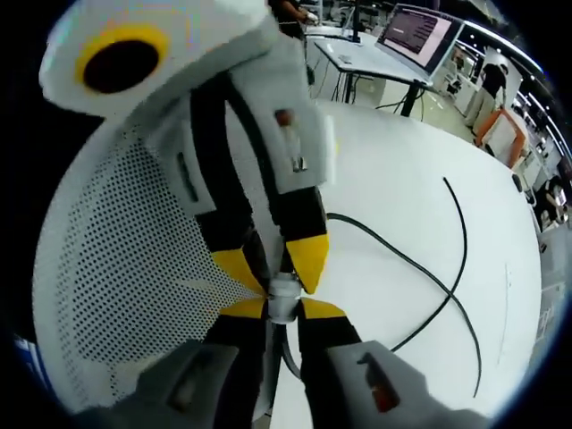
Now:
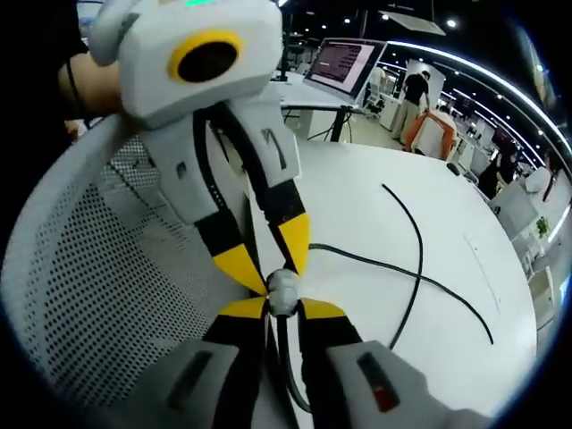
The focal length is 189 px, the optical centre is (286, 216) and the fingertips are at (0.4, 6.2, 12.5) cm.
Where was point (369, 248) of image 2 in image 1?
[413, 246]
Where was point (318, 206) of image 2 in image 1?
[372, 185]
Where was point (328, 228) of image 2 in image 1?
[376, 212]
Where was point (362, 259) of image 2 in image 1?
[402, 256]
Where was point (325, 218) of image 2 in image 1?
[377, 199]
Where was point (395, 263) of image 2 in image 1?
[434, 271]
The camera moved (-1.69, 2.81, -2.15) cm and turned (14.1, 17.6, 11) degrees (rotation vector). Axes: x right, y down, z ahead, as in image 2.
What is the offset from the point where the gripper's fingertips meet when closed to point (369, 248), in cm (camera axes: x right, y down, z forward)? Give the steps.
Same point in image 1: (413, 246)
Lens distortion: too large to triangulate
Estimated depth: about 30.6 cm
Right of the camera: about 14.6 cm
Down from the camera: about 5.6 cm
Offset = (right, down, depth) - fingertips = (14.6, 5.6, 30.6) - (0.4, 6.2, 12.5) = (14.2, -0.6, 18.1) cm
Between the fingers? no
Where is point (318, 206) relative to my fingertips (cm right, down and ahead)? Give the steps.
Same point in image 1: (372, 185)
Lens distortion: too large to triangulate
Estimated depth: about 35.7 cm
Right of the camera = (x - centre x) * depth / focal length = (318 - 286) * 35.7 / 189 = 6.0 cm
Down from the camera = (y - centre y) * depth / focal length = (206 - 216) * 35.7 / 189 = -1.9 cm
Offset = (right, down, depth) - fingertips = (6.0, -1.9, 35.7) - (0.4, 6.2, 12.5) = (5.6, -8.1, 23.2) cm
Between the fingers? no
